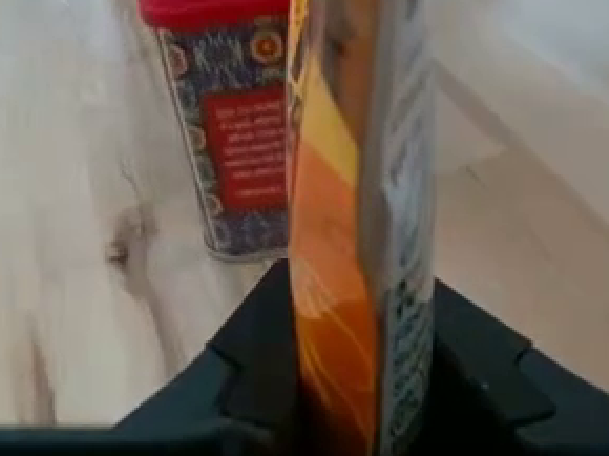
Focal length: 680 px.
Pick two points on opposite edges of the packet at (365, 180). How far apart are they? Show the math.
Physical span ≈ 1.4 cm
Edge pixels: (290, 180), (431, 180)
Span in pixels = 431 - 290 = 141 px
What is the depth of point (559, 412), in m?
0.06
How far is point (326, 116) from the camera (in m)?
0.06
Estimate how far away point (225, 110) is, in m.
0.17
